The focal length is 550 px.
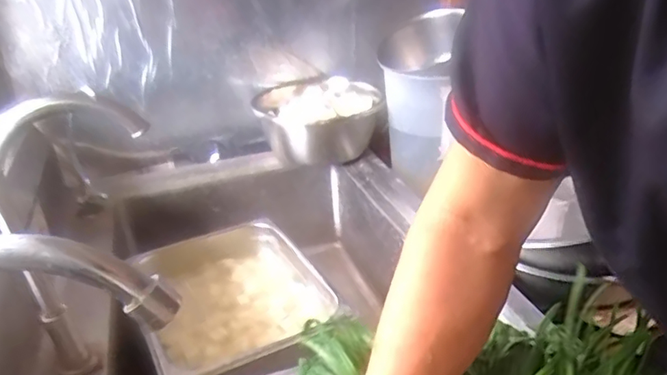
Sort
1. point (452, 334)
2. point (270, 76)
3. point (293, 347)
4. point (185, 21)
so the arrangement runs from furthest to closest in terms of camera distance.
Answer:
point (270, 76)
point (185, 21)
point (293, 347)
point (452, 334)

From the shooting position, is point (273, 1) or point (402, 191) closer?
point (402, 191)

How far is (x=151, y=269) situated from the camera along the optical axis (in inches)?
35.84

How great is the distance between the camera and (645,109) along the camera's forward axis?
10.00 inches

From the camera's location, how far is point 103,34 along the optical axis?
1035 millimetres

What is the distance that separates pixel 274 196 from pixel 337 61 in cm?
30.9

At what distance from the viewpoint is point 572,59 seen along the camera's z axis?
0.887ft

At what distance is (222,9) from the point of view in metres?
1.046

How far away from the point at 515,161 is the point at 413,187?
589 millimetres

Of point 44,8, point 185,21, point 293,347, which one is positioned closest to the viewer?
point 293,347

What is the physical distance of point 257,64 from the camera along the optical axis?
1.112 m

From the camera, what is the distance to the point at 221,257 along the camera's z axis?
3.155 feet

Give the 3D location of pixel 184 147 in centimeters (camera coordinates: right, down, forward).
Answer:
(-31.0, -8.3, 114.1)

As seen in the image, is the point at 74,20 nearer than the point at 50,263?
No

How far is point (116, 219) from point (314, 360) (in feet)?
1.736

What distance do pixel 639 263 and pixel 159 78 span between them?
0.942 m

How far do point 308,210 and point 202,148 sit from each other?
268 mm

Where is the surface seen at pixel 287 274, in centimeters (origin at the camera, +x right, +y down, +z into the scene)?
(-7.5, 14.3, 90.6)

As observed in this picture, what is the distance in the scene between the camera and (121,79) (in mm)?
1045

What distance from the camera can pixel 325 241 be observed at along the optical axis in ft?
3.727

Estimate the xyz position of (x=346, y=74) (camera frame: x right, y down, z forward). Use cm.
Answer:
(2.6, -23.2, 112.0)

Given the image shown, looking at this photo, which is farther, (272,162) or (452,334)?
(272,162)

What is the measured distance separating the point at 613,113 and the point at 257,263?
746mm
